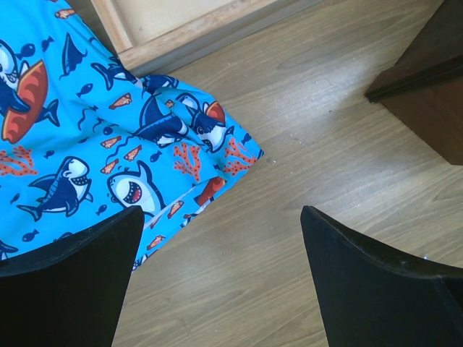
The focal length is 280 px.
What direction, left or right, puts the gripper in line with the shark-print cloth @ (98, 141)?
left
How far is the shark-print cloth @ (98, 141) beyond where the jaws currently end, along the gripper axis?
I'd say 14.2 centimetres.
